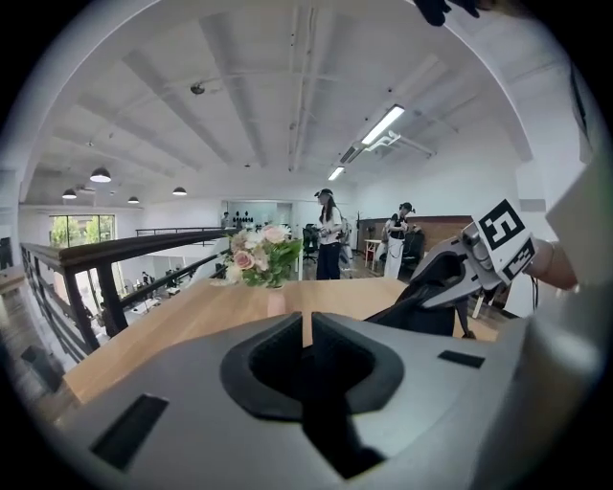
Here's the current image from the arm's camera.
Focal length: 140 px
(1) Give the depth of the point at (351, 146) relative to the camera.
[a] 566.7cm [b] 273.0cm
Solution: [b] 273.0cm
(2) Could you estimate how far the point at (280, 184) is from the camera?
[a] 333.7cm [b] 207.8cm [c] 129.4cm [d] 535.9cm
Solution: [d] 535.9cm
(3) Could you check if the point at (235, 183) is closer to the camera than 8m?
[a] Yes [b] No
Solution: [a] Yes
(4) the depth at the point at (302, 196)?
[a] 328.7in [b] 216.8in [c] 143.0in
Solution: [b] 216.8in
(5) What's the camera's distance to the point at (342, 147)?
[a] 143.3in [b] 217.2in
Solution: [a] 143.3in
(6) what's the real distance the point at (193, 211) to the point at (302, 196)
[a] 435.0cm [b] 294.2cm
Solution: [a] 435.0cm
